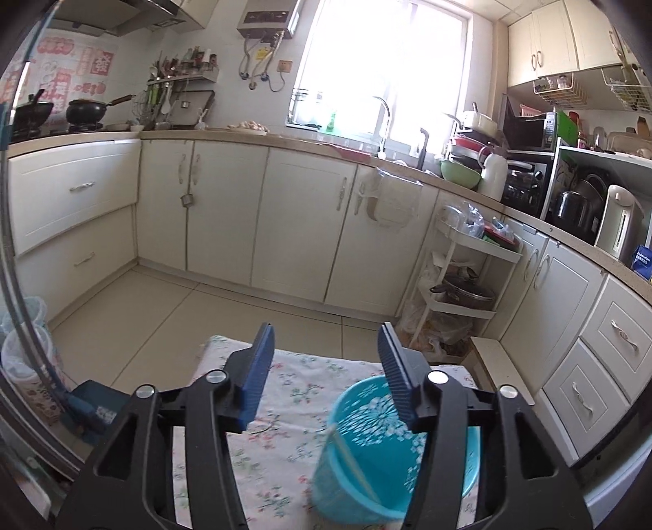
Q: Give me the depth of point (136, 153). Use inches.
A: 34.5 in.
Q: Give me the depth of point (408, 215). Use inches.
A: 35.3 in.
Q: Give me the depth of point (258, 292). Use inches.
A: 47.5 in.
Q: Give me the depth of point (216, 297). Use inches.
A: 45.9 in.
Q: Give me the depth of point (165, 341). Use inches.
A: 32.2 in.
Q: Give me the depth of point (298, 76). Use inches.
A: 48.1 in.
